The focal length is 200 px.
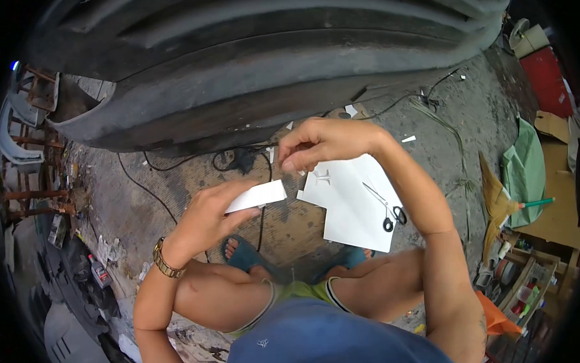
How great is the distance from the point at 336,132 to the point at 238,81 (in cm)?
14.7

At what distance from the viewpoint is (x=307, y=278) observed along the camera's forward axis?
637mm

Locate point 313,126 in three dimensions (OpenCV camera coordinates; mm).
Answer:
(28, -67, 230)

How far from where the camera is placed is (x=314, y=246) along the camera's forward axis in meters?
0.664

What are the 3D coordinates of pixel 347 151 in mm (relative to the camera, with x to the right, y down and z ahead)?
(69, -37, 228)

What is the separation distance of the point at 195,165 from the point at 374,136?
647 millimetres

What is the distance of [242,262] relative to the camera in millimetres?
605

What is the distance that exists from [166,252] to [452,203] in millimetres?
1004

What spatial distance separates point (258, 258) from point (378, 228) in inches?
17.35

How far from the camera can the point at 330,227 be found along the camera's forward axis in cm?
62.6

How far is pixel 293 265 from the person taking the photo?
26.12 inches

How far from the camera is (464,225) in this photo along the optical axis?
0.653 m

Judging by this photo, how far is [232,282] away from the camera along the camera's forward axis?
366 mm

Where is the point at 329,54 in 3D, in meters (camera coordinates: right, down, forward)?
(0.055, -0.177, 0.226)

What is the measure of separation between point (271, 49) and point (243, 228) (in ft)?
1.921

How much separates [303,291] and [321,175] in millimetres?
368

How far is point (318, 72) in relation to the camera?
242mm

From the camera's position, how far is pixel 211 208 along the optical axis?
21.9 centimetres
